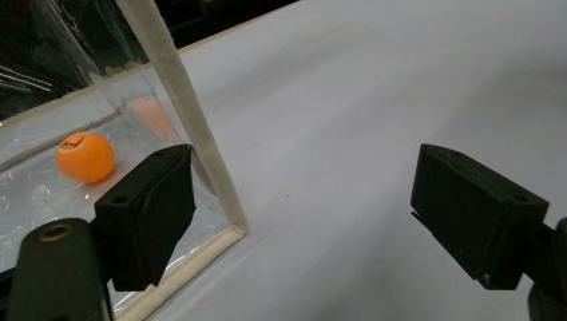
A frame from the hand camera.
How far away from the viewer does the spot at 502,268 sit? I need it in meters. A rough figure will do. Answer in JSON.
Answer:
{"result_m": 0.07}
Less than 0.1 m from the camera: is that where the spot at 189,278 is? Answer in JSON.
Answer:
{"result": false}
